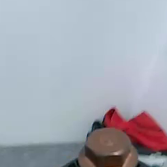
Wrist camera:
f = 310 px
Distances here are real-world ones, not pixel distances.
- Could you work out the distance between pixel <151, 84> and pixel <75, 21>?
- 12.4in.
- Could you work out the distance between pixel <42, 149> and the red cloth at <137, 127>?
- 10.4in.
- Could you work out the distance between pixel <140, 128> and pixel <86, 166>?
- 28.0in.
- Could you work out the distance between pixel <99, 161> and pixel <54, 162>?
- 21.9in.
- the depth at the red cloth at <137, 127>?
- 31.6in.
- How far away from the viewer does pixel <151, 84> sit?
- 33.1in.
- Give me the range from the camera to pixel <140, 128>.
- 31.6in.
